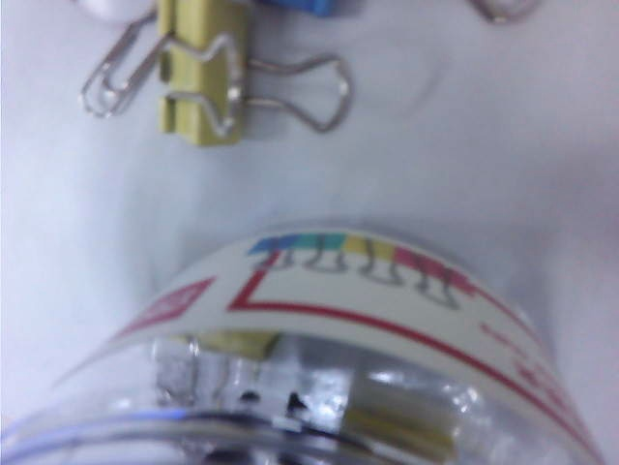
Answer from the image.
The surface at x=557, y=48 or the surface at x=23, y=183: which one is farther away from the camera? Use a full sentence.
As for the surface at x=557, y=48 and the surface at x=23, y=183, the farther away is the surface at x=23, y=183.
depth from camera for the surface at x=153, y=187
Use a full sentence.
The surface at x=153, y=187 appears at a camera distance of 9.0 cm.
I need to know if the yellow clip at x=198, y=73 is closer than 10 cm to the camera. Return a boolean.
True
Estimate the real-world distance between the yellow clip at x=198, y=73 and the surface at x=153, y=187. Use a full sentence.
The yellow clip at x=198, y=73 and the surface at x=153, y=187 sit about 2.9 cm from each other.
